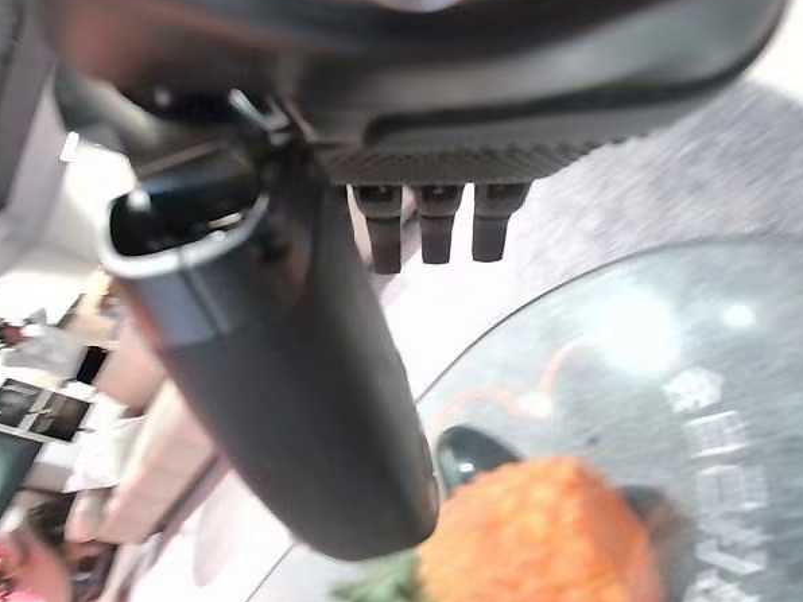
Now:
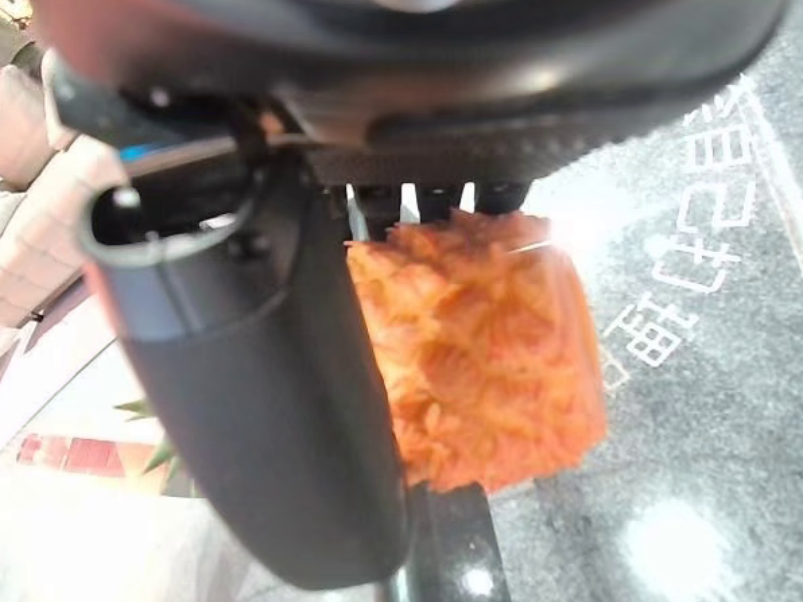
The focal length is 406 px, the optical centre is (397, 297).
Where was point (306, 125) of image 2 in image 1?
on the gripper
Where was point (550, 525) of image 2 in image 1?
out of view
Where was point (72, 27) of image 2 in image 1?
on the gripper
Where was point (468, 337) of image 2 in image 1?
out of view
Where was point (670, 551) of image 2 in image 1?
out of view
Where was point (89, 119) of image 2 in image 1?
on the gripper
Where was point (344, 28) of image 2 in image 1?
on the gripper
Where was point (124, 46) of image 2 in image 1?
on the gripper
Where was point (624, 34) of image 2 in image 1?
on the gripper
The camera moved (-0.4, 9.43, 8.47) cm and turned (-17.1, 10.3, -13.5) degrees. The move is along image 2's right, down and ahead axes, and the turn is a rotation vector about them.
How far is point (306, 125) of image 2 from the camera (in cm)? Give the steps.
In image 1: it moves with the camera, so can't triangulate
Depth ≈ 5.3 cm
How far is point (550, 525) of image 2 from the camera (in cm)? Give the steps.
In image 1: out of view, so can't triangulate
Depth ≈ 15.3 cm
